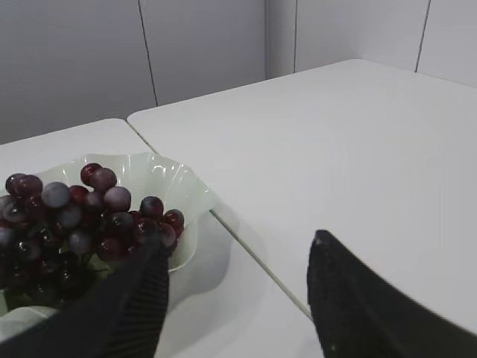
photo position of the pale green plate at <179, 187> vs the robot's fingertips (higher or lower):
higher
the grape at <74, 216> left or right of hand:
left
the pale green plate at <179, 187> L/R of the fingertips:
left
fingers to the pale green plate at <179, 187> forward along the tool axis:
236 millimeters
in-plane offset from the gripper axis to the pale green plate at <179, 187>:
left: 55 millimeters and down: 105 millimeters
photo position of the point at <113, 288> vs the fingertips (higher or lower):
lower
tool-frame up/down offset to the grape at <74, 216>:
down: 73 millimeters
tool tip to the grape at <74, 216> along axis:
133 millimeters
